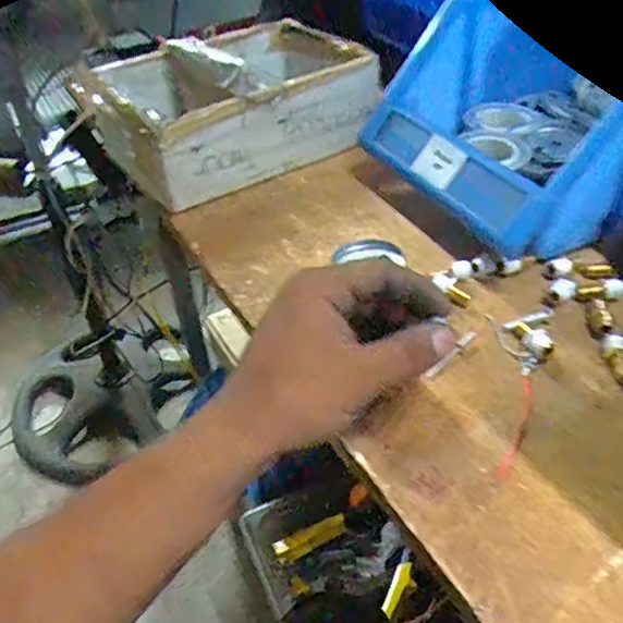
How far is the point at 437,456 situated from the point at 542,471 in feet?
0.167

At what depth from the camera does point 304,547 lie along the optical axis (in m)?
0.871

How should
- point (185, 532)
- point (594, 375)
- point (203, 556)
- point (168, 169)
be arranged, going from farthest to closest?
point (203, 556), point (168, 169), point (594, 375), point (185, 532)

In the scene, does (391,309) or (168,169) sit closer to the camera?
(391,309)

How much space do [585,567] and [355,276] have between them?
163mm

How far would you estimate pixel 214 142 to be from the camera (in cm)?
45.7

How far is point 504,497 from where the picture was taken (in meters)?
0.289

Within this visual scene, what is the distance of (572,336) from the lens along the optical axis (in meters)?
0.361

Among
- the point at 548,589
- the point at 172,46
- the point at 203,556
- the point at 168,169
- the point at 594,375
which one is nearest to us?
the point at 548,589

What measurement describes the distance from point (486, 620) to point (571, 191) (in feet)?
0.822

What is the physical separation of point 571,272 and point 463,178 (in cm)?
9.5

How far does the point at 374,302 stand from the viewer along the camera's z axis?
0.298m

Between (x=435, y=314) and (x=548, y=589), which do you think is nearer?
(x=548, y=589)

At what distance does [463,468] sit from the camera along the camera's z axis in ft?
0.986

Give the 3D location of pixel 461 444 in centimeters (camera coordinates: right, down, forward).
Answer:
(7.6, 6.8, 31.1)

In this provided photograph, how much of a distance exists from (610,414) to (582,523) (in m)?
0.069

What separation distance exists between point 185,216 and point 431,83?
22.3 centimetres

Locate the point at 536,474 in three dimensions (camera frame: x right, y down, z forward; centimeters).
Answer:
(11.0, 7.9, 29.7)

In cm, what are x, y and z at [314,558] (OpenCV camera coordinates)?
(0.4, 35.3, 87.1)

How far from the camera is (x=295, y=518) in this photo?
0.873 meters

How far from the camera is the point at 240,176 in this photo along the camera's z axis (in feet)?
1.638

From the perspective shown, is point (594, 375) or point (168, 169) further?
point (168, 169)

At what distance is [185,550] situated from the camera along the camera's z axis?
306 millimetres
